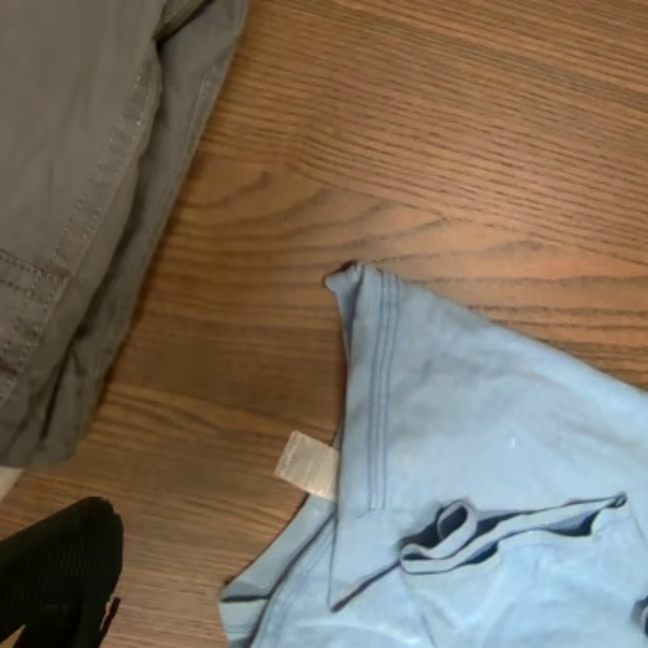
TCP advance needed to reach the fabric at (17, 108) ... 0.14 meters
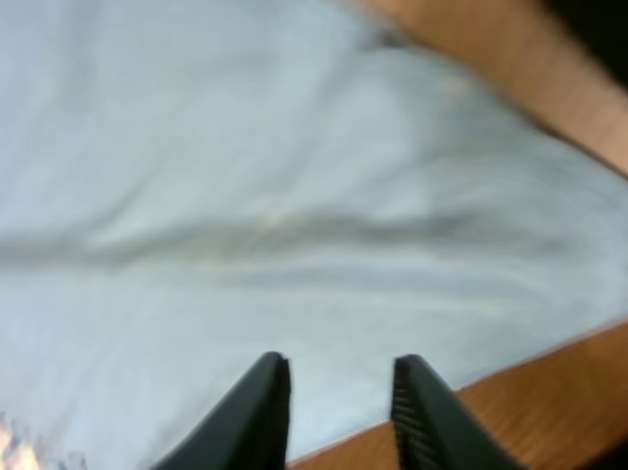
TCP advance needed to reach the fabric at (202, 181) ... 0.12 meters
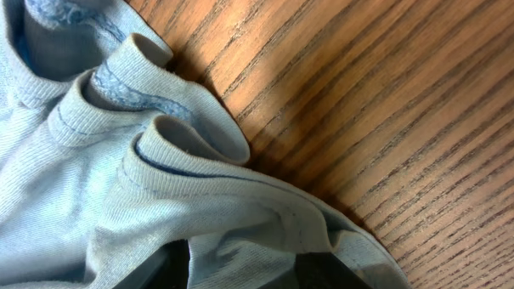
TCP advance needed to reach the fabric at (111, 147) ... 0.01 meters
